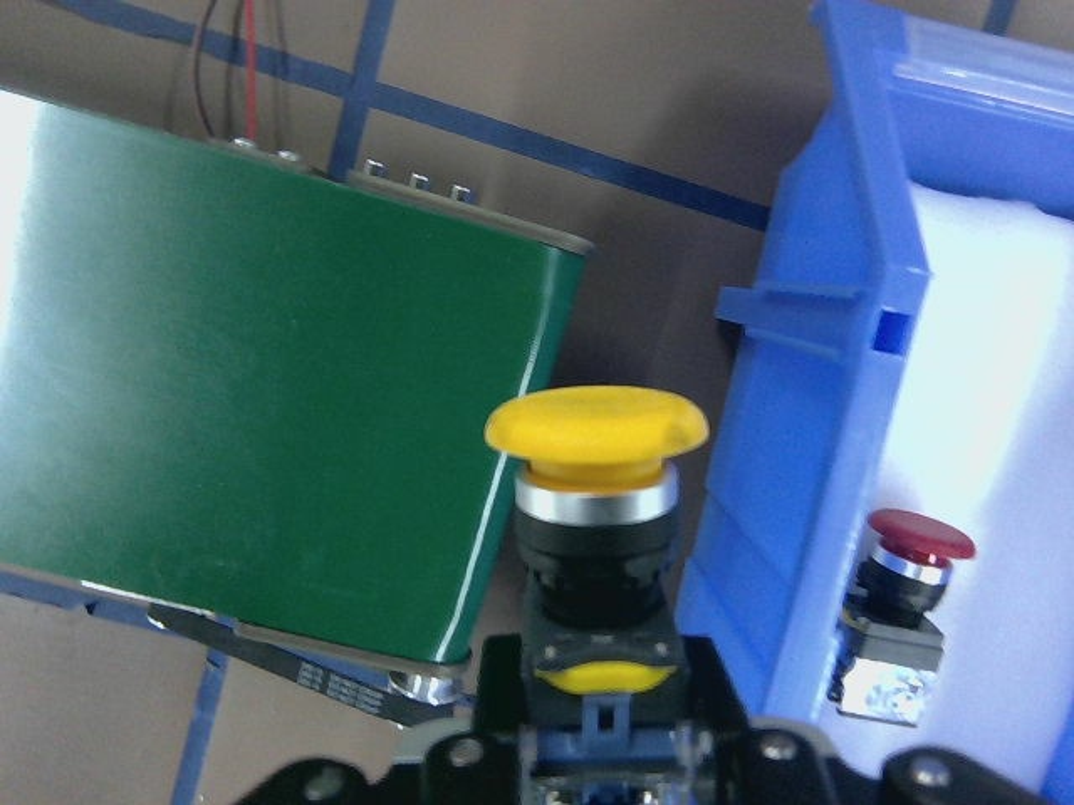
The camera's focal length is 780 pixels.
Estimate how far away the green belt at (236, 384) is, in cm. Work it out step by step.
Physical size ≈ 14.9 cm
Opposite edges: (178, 603), (295, 168)
Size in pixels = √((295 − 178)² + (603 − 168)²) = 450 px
Depth = focal length × physical size / size in pixels = 780 × 14.9 / 450 = 25.8 cm
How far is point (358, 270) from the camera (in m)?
0.25
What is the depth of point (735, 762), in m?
0.11
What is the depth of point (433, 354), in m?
0.26
